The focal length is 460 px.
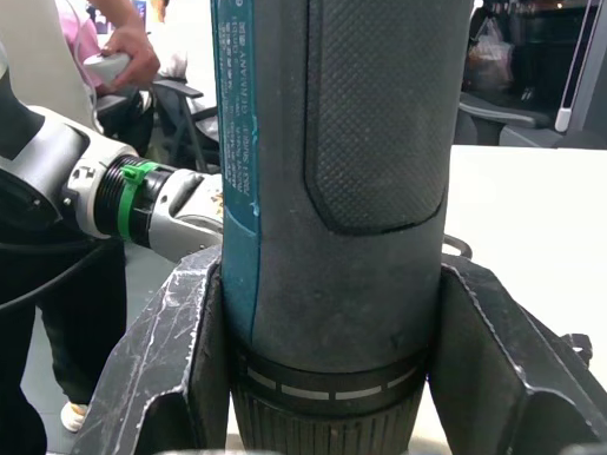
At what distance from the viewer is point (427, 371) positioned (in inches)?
3.41

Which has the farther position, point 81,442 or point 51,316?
point 51,316

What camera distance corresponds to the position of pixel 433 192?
67mm

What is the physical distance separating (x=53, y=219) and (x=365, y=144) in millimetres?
281

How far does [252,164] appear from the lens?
0.06 metres

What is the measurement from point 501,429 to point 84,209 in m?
0.28

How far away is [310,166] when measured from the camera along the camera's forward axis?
0.06 metres

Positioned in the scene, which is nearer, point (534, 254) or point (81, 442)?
point (81, 442)

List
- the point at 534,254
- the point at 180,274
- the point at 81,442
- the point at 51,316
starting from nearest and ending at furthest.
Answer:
the point at 81,442 → the point at 180,274 → the point at 534,254 → the point at 51,316

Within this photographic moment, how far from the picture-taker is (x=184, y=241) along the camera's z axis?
0.26 meters

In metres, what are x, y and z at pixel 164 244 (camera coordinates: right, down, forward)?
(-0.081, 0.010, 0.270)

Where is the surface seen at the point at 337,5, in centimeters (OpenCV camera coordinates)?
(0.4, -2.6, 5.4)

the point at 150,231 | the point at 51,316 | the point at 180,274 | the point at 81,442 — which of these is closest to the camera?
the point at 81,442

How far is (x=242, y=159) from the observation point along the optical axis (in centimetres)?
6.5

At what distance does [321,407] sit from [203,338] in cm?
2.5

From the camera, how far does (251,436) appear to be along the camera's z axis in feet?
0.29

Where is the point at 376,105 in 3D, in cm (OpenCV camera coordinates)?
(0.9, -1.5, 5.8)

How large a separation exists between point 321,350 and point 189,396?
21 millimetres

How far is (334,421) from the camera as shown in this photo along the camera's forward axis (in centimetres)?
7.8

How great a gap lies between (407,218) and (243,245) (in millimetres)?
24

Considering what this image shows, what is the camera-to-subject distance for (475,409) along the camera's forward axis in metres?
0.07

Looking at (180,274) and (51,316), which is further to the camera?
(51,316)

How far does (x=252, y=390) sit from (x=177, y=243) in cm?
19.6
